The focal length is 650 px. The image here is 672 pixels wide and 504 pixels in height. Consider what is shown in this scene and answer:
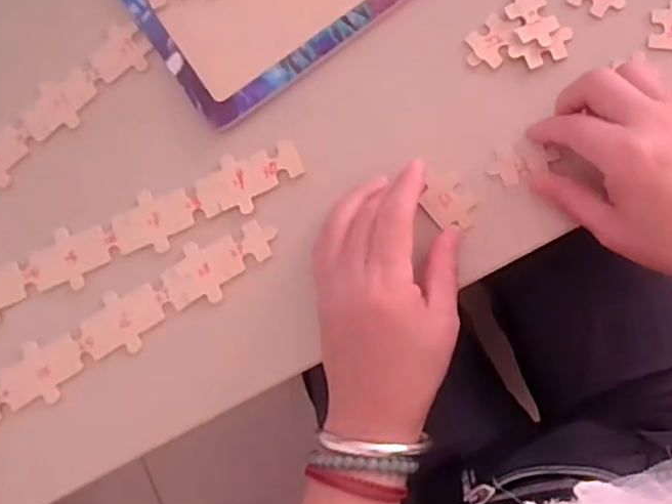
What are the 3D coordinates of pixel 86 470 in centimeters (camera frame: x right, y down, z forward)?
(-13.8, 12.3, 41.2)

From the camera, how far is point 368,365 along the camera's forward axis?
1.081 ft

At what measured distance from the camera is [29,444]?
41.9 cm

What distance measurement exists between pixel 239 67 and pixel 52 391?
0.218 metres

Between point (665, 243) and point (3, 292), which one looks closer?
point (665, 243)

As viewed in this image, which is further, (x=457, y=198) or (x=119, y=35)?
(x=119, y=35)

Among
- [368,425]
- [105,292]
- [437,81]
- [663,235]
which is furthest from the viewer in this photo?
[105,292]

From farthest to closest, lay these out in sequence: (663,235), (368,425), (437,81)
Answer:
(437,81)
(368,425)
(663,235)

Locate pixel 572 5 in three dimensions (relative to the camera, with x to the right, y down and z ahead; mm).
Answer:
(140, -147, 359)

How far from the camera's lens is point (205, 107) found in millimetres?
404

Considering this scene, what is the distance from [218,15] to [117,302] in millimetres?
183

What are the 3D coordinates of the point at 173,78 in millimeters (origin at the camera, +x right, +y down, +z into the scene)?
(-97, -108, 414)

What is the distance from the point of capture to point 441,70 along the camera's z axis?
37.5 centimetres

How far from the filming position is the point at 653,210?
28.8 centimetres

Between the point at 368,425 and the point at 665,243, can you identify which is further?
the point at 368,425

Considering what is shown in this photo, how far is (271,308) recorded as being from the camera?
1.289ft

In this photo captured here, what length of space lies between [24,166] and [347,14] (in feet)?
0.730

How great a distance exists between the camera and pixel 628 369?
1.275 ft

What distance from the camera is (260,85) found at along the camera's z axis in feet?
1.309

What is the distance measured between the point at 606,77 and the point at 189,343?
0.279 m

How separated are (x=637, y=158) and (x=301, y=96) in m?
0.200

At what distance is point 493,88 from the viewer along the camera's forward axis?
0.368 meters

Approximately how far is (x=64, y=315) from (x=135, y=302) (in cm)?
4.3
